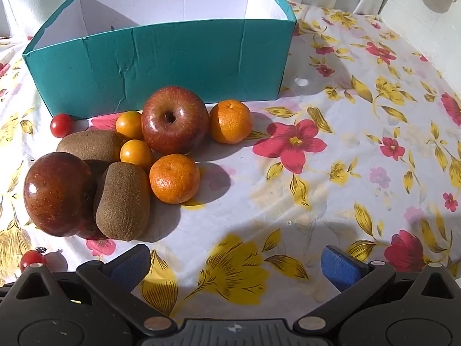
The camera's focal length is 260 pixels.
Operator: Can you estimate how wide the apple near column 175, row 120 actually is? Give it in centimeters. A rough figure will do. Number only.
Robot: 6
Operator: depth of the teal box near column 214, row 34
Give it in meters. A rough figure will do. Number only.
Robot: 0.22
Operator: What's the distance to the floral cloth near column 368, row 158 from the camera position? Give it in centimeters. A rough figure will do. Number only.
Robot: 28
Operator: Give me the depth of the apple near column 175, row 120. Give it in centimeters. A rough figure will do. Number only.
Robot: 22
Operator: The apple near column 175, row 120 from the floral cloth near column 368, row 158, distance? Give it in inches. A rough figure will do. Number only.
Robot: 9
